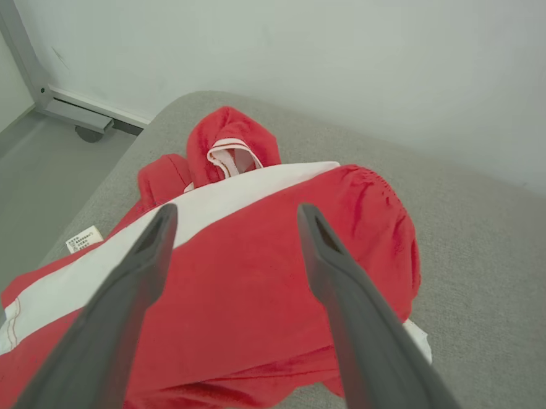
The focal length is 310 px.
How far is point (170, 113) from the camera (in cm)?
37.9
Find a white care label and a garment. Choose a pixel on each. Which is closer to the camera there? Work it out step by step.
White care label: pixel (88, 238), depth ≈ 23.4 cm
Garment: pixel (236, 346), depth ≈ 17.6 cm
Compare the depths: 17.6 < 23.4
Closer to the camera: garment
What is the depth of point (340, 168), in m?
0.240
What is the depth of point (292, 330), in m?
0.180
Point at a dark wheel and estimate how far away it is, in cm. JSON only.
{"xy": [90, 136], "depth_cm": 75.5}
